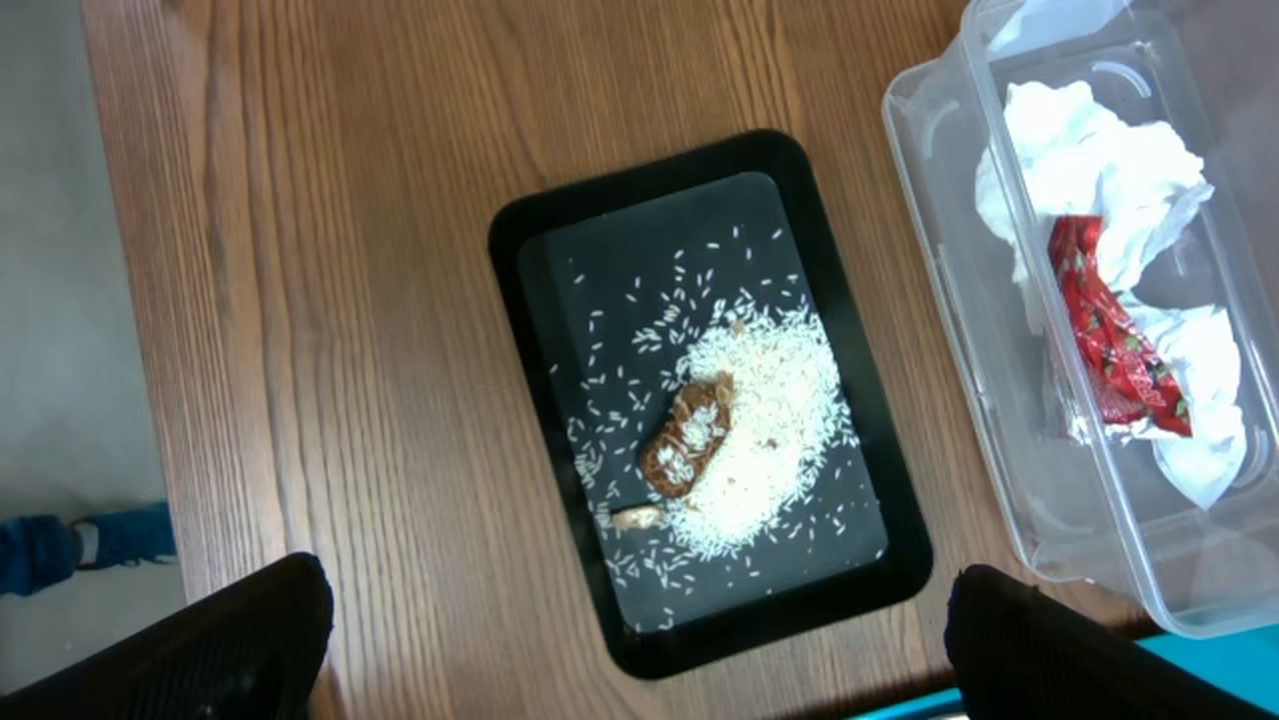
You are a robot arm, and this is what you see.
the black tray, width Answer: 19.8 cm.
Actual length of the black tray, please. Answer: 28.7 cm.
